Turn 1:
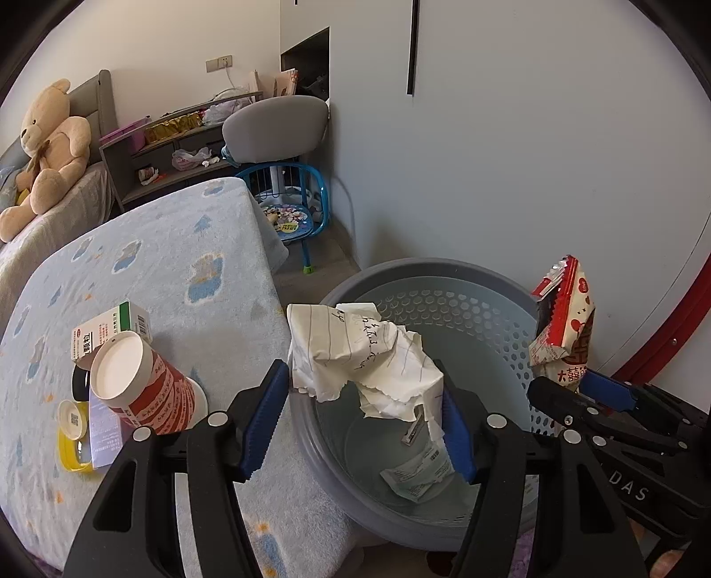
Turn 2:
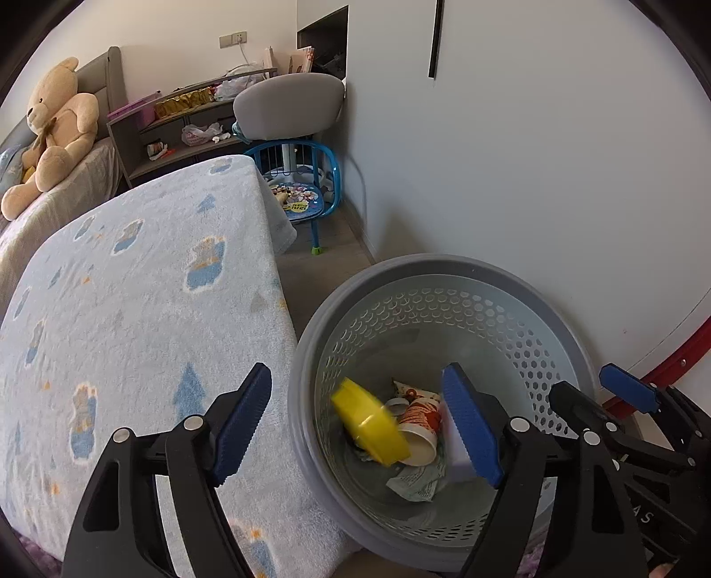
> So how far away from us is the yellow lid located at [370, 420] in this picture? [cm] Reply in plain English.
From the lens, the yellow lid located at [370, 420] is about 16.3 cm away.
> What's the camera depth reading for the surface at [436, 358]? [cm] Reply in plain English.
The surface at [436, 358] has a depth from the camera of 34.9 cm.
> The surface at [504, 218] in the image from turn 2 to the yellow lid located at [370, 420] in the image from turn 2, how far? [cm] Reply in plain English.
In the real scene, the surface at [504, 218] in the image from turn 2 and the yellow lid located at [370, 420] in the image from turn 2 are separated by 33.3 cm, point to point.
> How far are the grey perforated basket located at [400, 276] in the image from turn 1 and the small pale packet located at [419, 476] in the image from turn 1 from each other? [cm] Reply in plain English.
The grey perforated basket located at [400, 276] in the image from turn 1 and the small pale packet located at [419, 476] in the image from turn 1 are 27.6 cm apart.
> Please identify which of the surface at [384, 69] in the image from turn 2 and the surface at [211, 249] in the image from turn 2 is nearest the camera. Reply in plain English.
In the comparison between the surface at [384, 69] in the image from turn 2 and the surface at [211, 249] in the image from turn 2, the closer to the camera is the surface at [211, 249] in the image from turn 2.
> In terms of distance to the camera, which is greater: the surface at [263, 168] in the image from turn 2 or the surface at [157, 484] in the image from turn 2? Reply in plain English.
Between the surface at [263, 168] in the image from turn 2 and the surface at [157, 484] in the image from turn 2, the more distant from the lens is the surface at [263, 168] in the image from turn 2.
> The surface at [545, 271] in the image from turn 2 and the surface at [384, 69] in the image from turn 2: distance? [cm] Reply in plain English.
Between the surface at [545, 271] in the image from turn 2 and the surface at [384, 69] in the image from turn 2, the distance is 57.3 cm.
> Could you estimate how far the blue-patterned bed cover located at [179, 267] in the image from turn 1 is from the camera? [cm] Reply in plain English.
The blue-patterned bed cover located at [179, 267] in the image from turn 1 lies at roughly 30.2 cm from the camera.
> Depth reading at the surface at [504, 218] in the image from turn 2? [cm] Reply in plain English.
The picture puts the surface at [504, 218] in the image from turn 2 at a depth of 34.0 cm.
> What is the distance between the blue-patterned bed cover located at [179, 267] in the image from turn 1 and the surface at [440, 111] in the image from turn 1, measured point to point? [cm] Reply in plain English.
The Euclidean distance from the blue-patterned bed cover located at [179, 267] in the image from turn 1 to the surface at [440, 111] in the image from turn 1 measures 46.6 cm.
